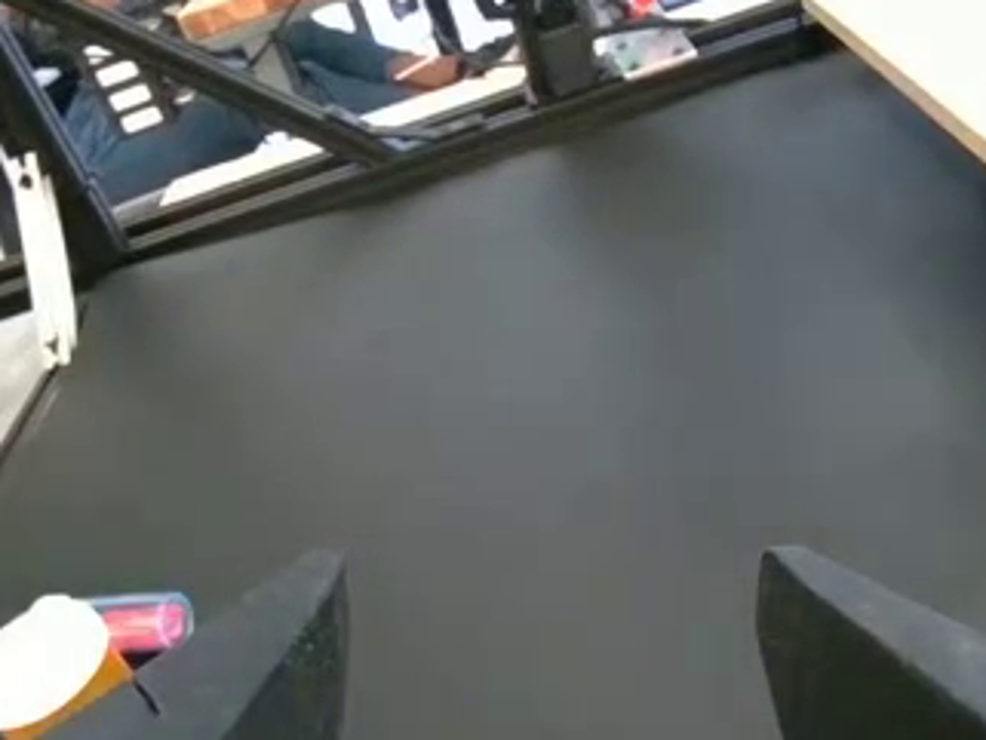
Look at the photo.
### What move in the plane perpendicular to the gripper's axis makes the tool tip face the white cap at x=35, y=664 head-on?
0.15 m to the left / 0.12 m down.

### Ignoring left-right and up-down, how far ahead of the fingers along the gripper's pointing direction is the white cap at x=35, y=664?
0.17 m.

